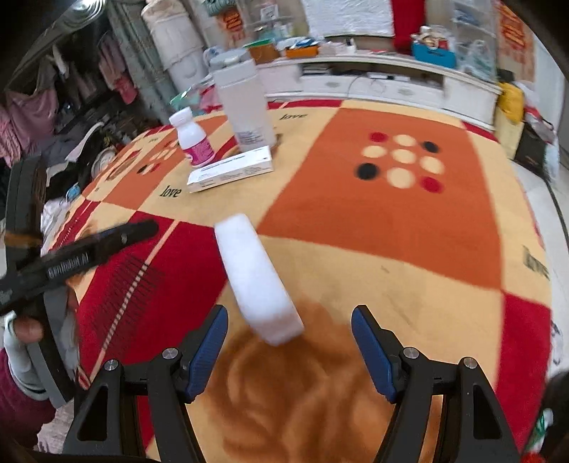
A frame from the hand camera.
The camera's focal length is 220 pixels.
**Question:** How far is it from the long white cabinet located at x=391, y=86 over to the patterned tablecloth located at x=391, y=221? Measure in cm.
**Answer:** About 153.5 cm apart.

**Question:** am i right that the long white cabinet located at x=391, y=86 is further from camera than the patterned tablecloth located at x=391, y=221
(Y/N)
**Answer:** Y

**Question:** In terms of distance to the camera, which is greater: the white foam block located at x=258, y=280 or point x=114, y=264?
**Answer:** Point x=114, y=264, it's more distant.

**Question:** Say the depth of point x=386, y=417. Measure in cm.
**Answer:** 10.8 cm.

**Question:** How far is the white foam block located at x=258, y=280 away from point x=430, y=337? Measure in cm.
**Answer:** Somewhere around 13.3 cm.

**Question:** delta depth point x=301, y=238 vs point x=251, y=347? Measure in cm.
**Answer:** Roughly 4.6 cm.

